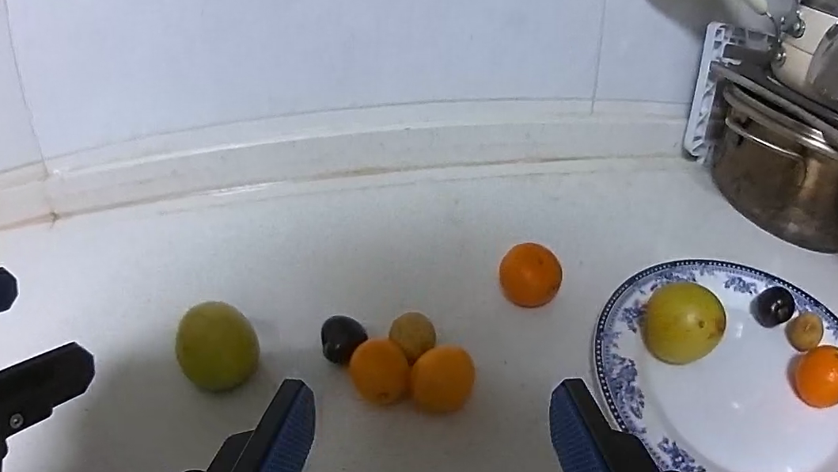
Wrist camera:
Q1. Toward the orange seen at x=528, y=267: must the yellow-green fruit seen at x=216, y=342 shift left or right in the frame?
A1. right

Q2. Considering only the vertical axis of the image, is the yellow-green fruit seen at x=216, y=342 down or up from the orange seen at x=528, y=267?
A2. down

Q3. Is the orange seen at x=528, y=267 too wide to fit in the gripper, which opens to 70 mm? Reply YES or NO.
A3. NO

